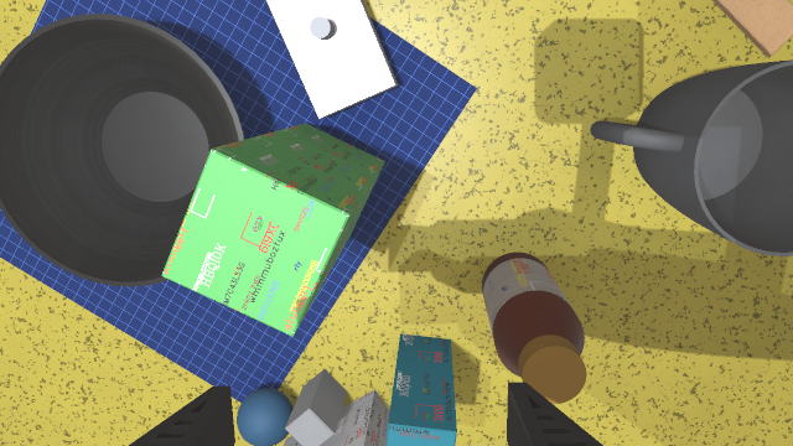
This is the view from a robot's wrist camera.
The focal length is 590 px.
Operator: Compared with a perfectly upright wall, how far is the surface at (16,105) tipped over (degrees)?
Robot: 29
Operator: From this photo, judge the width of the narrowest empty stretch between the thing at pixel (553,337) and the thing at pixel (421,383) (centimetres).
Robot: 3.6
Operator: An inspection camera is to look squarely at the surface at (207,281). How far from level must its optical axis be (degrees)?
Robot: 90
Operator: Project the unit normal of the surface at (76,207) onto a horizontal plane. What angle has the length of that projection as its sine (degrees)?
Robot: 50
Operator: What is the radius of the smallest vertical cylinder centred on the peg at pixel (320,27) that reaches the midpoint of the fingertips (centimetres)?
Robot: 12.7
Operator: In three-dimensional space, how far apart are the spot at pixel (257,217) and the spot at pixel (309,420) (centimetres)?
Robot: 19.6
